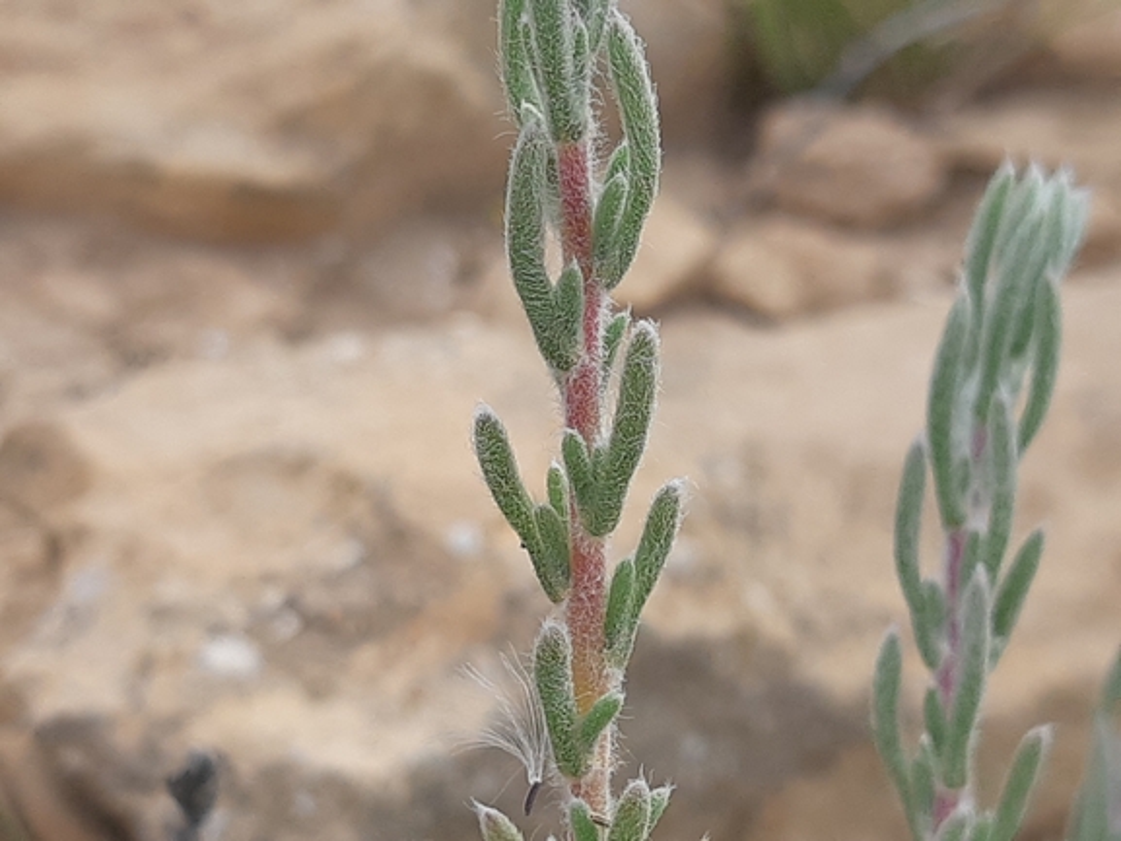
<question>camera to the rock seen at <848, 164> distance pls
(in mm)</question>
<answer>The rock seen at <848, 164> sits about 324 mm away.</answer>
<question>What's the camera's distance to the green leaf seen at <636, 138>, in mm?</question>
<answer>76 mm, roughly.</answer>
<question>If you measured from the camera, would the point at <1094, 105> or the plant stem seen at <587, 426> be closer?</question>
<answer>That would be the plant stem seen at <587, 426>.</answer>
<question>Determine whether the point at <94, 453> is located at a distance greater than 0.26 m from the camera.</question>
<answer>No</answer>
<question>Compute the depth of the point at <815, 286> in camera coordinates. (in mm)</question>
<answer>Around 304 mm.</answer>
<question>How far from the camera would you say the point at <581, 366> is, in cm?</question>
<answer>7.7 cm, roughly.</answer>
